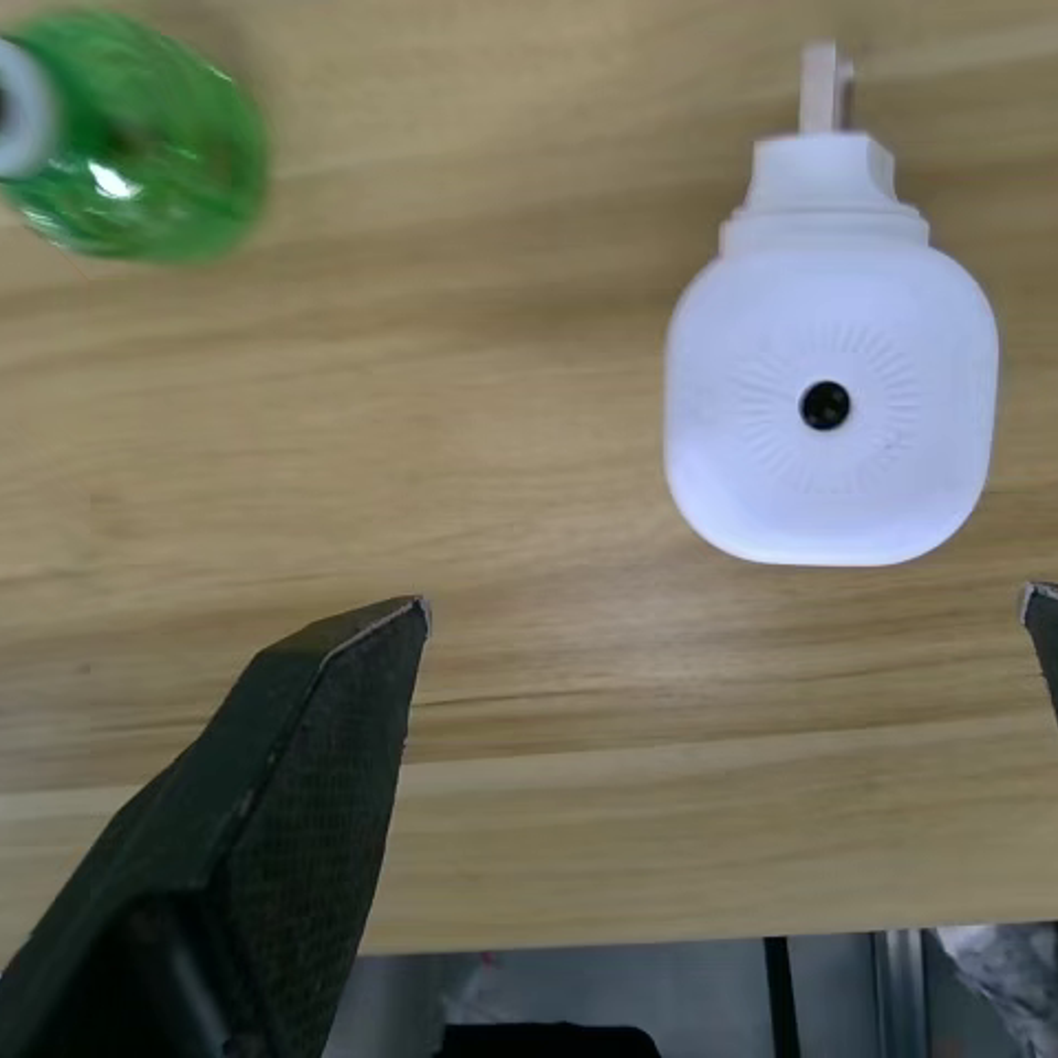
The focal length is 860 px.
(1) Getting the small white cap at x=9, y=153 to the white mosquito repellent heater means moving it which way on screen, right or left?
Solution: right
(2) Is the width of the white mosquito repellent heater greater than 2 centimetres? Reply YES or NO.
Solution: YES
(3) The white mosquito repellent heater stays where it is. Does the small white cap at x=9, y=153 need to move up or down in the image to get there?
Solution: down
